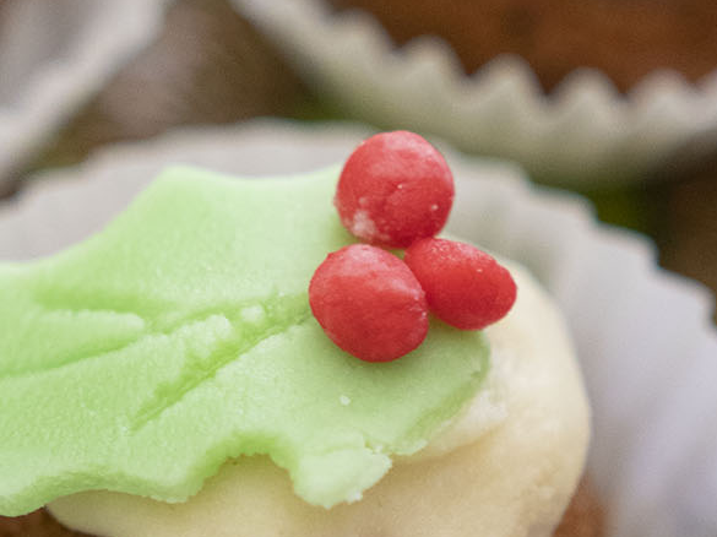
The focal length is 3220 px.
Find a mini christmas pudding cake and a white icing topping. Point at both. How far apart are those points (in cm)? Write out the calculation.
Mini christmas pudding cake: at (264, 500), depth ≈ 21.6 cm
White icing topping: at (406, 513), depth ≈ 21.9 cm
Offset across the image ≈ 1.0 cm
Depth offset = 21.9 − 21.6 = 0.3 cm
Total distance = √(offset across the image² + depth offset²) = √(1.0² + 0.3²) = 1.0 cm
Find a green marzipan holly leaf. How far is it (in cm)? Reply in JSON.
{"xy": [161, 361], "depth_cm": 21.8}
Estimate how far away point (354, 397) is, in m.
0.21
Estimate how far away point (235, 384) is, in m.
0.22
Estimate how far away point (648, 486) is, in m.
0.24
